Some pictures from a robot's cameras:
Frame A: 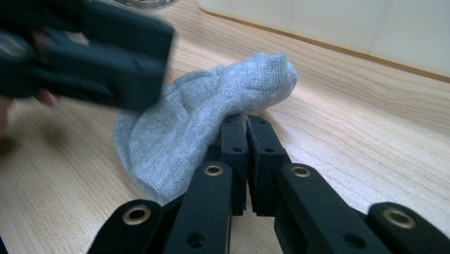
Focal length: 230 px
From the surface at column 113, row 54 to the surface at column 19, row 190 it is 4.6 inches.
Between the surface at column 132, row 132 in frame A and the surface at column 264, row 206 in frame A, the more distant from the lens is the surface at column 132, row 132 in frame A.
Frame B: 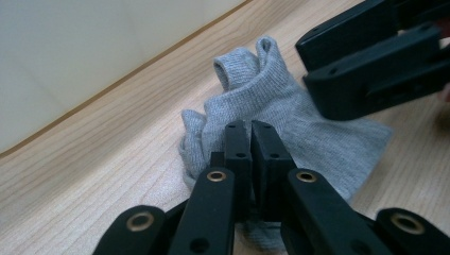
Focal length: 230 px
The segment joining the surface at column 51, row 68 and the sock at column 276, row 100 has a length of 4.3 inches.
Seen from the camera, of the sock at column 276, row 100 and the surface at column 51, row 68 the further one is the surface at column 51, row 68.
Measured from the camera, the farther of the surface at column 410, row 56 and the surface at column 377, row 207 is the surface at column 377, row 207.
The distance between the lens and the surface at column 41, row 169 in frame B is 4.7 inches.
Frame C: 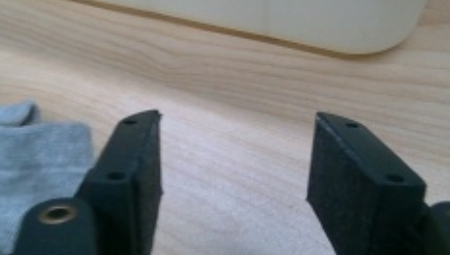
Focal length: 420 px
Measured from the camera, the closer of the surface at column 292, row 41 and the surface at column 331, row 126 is the surface at column 331, row 126.
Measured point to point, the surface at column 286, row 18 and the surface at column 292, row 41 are 0.5 inches apart.
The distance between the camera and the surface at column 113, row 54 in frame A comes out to 3.3 inches.
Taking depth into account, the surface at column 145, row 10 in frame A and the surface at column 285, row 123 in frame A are 8.0 inches apart.
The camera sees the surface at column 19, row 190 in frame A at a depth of 5.4 inches.
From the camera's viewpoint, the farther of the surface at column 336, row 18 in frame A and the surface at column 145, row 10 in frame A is the surface at column 145, row 10 in frame A.
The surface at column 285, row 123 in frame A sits 5.4 inches from the camera.
